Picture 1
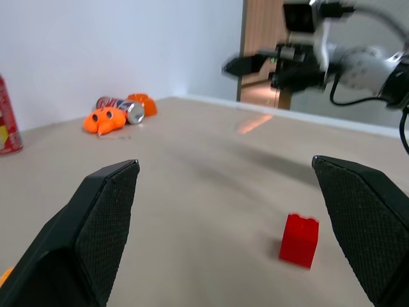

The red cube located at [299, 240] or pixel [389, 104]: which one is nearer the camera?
The red cube located at [299, 240]
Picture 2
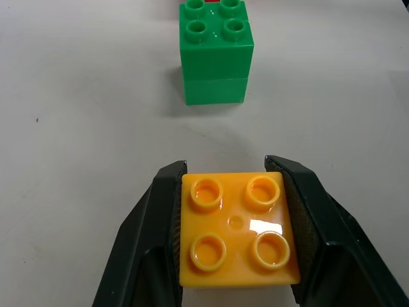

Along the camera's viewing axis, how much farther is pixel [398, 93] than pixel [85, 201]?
2.6 centimetres
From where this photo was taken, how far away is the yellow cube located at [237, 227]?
7.5 centimetres
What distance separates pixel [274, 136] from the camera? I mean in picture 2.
11.9 centimetres
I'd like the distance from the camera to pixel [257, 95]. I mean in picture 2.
13.2 centimetres
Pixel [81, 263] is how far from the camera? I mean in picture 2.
9.3 centimetres
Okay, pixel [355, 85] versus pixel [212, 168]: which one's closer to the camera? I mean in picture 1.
Pixel [355, 85]
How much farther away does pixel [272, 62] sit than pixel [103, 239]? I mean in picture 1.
26.7 centimetres
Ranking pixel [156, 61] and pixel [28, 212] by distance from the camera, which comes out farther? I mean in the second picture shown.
Pixel [156, 61]
